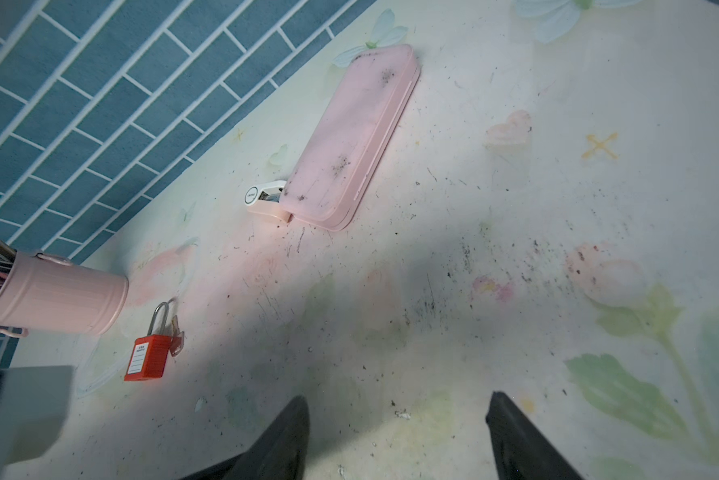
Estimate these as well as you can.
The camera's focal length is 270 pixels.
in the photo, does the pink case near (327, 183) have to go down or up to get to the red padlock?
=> down
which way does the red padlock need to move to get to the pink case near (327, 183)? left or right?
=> right
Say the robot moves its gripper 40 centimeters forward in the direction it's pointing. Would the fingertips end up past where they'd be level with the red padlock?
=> yep
